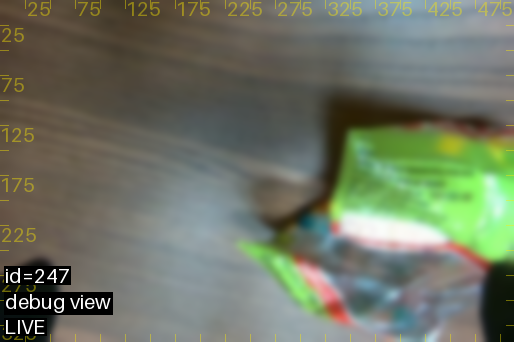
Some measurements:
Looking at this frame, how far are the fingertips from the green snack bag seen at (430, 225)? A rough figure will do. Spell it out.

One hundred two millimetres

